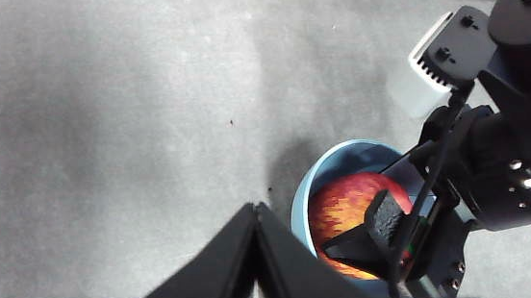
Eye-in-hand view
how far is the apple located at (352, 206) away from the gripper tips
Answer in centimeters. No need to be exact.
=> 18 cm from the fingertips.
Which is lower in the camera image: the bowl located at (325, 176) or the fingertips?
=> In the camera image, the fingertips appear lower than the bowl located at (325, 176).
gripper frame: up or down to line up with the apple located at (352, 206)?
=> Shift down.
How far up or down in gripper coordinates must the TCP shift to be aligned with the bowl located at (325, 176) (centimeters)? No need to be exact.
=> Move 8 cm down.
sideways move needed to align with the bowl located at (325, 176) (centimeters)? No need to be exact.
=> Close to 5 cm to the right.
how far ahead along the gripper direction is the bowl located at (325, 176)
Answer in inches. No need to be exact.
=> 7 in or so.
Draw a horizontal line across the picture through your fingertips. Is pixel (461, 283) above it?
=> No.
